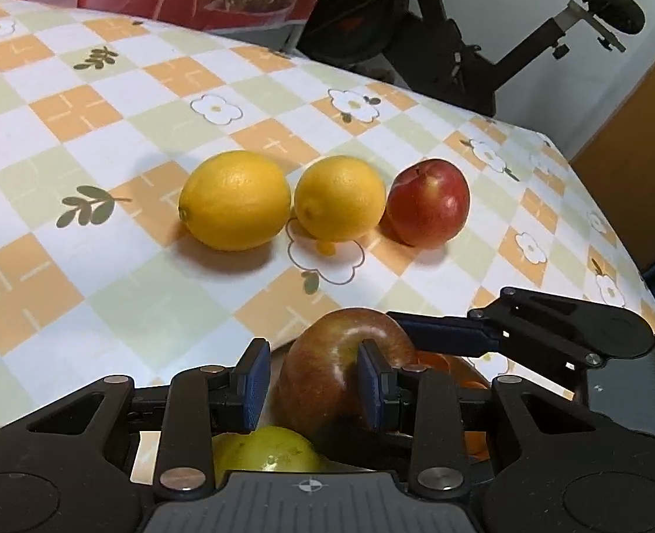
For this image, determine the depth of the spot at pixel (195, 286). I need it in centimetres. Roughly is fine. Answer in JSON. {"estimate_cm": 23}
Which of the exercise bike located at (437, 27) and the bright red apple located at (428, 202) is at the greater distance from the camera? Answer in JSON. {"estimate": "exercise bike"}
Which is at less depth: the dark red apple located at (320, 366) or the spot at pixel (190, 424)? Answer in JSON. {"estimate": "spot at pixel (190, 424)"}
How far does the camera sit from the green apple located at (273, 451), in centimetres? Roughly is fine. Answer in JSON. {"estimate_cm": 14}
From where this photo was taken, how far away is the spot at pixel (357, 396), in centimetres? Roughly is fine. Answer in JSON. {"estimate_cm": 15}
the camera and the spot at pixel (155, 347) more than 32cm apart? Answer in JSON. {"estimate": false}
